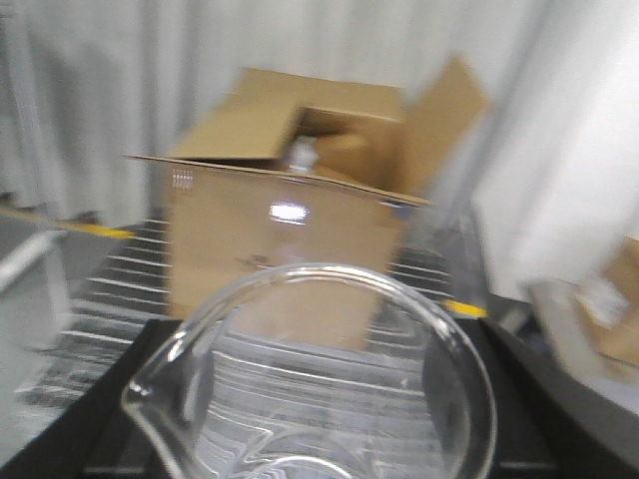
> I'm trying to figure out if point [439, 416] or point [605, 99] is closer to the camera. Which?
point [439, 416]
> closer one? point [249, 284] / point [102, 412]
point [102, 412]
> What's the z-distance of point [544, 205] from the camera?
5.1 ft
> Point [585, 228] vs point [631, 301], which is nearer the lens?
point [631, 301]
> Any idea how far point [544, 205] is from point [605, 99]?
1.2 ft
